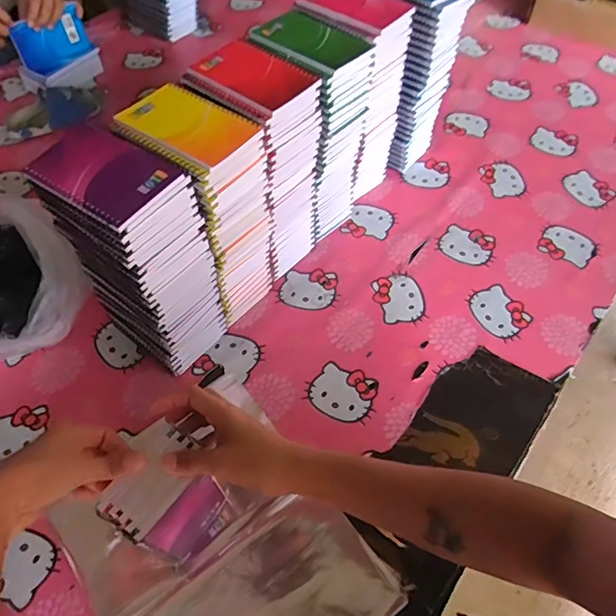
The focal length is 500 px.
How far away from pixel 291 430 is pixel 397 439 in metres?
0.129

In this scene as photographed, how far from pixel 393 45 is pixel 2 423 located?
689 millimetres

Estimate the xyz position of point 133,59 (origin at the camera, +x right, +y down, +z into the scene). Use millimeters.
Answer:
(-375, -535, 1069)

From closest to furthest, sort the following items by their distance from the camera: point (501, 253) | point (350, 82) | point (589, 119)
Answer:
point (350, 82)
point (501, 253)
point (589, 119)

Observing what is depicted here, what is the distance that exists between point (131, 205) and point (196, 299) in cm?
16.7

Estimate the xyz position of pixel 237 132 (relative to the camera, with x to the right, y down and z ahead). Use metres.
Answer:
(-0.070, -0.175, 0.496)

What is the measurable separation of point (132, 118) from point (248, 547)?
1.507ft

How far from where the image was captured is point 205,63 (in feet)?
1.865

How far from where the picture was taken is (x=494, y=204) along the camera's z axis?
0.834m

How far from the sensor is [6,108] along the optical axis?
3.157 feet

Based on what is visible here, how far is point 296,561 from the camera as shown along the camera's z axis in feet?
1.714

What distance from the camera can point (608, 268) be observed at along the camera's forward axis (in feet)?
2.497

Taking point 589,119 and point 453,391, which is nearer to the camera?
point 453,391

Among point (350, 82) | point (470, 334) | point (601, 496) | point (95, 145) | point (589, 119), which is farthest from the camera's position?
point (601, 496)

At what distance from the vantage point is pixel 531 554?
1.221 ft

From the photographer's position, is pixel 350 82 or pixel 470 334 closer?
pixel 350 82

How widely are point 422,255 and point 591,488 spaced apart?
1.156 metres

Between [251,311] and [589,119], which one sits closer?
[251,311]

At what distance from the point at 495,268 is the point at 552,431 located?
3.369 ft

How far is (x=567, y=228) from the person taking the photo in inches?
31.49

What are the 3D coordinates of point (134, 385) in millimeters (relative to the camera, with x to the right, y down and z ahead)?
(-225, 100, 642)

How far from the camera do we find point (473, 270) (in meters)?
0.753

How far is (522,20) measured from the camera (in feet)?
3.820
